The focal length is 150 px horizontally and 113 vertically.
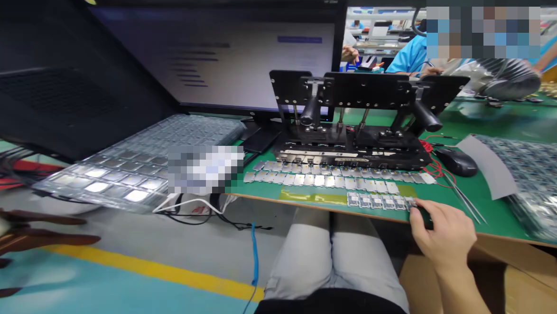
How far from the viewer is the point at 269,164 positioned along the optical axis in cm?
38.7

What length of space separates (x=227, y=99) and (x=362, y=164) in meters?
0.398

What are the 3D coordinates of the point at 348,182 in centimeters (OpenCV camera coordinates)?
(14.9, 7.6, 30.1)

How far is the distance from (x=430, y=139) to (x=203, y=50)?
0.642 meters

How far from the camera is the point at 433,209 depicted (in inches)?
7.63

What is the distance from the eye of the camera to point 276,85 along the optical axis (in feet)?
0.919

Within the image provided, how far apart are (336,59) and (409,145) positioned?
0.905ft

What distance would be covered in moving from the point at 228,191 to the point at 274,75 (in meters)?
0.364

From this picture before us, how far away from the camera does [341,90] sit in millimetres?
246

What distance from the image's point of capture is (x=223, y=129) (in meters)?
0.473

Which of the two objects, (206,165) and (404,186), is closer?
(404,186)

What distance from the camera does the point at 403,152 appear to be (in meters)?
0.269

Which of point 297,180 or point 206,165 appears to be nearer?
point 297,180

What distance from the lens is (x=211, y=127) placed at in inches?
19.32

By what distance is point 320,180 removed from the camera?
1.051 feet

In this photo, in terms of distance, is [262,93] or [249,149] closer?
[262,93]

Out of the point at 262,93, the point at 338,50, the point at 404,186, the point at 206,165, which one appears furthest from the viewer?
the point at 206,165

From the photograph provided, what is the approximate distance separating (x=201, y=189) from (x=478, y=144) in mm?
676

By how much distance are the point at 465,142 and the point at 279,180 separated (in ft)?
1.650

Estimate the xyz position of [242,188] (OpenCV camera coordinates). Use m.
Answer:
(-0.088, 0.108, 0.443)

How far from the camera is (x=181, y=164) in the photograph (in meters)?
0.379

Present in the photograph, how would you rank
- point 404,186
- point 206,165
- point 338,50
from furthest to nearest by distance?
point 206,165 > point 404,186 > point 338,50

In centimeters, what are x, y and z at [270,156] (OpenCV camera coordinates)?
(-1.7, -0.2, 40.4)
